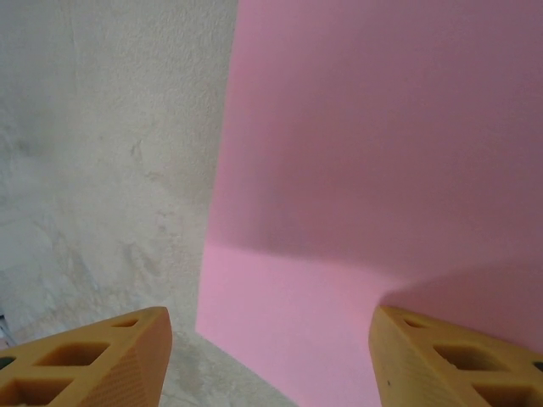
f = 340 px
**Question:** Figure out the depth difference between the point at (243, 152) and the closer paper near (373, 153)
In m, please.
**Answer:** 0.025 m more distance.

**Question:** Figure out the depth difference between the point at (353, 339) and the closer point at (527, 144)
In m, please.
**Answer:** 0.038 m more distance.

**Question:** Figure out the depth difference between the point at (217, 302) and the closer point at (312, 143)
In m, please.
**Answer:** 0.048 m more distance.

**Question:** Figure out the depth difference between the point at (102, 66) and the closer point at (408, 278)
In m, please.
**Answer:** 0.056 m more distance.

**Question:** How far do you reckon the paper near (373, 153) is from the point at (312, 143)? In m, please.
**Answer:** 0.017 m

